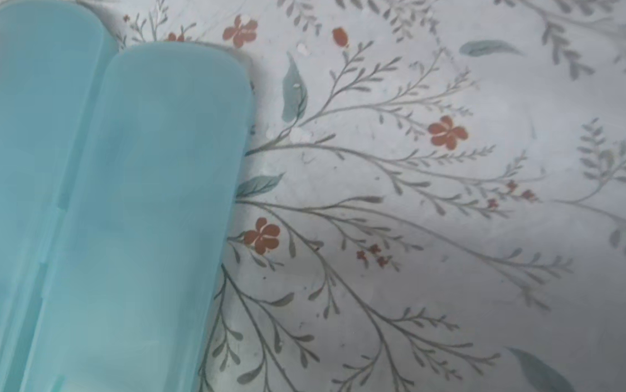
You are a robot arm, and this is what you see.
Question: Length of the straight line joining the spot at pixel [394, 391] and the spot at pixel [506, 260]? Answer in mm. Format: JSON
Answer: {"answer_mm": 67}

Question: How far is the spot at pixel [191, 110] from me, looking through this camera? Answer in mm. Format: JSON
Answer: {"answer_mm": 167}

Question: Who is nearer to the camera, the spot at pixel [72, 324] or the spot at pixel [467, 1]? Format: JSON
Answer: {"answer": "spot at pixel [72, 324]"}

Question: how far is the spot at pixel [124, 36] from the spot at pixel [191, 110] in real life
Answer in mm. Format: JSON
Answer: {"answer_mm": 71}

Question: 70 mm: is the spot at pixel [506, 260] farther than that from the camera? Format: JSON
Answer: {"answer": true}

